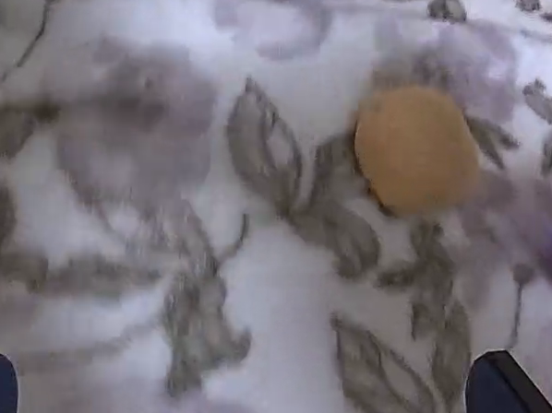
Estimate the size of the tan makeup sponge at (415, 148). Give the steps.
Actual size ≈ 4.9 cm
Endpoints: (400, 87), (431, 211)
Size in the image = √((431 - 400)² + (211 - 87)²) = 128 px
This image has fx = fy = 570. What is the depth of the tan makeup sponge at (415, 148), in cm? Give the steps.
Distance from the camera = focal length · actual size / size in the image = 570 · 4.9 / 128 = 21.8 cm
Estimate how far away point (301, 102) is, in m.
0.215
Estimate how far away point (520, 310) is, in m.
0.203
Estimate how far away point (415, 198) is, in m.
0.205
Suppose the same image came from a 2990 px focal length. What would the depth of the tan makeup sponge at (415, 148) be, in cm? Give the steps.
Distance from the camera = focal length · actual size / size in the image = 2990 · 4.9 / 128 = 114.5 cm
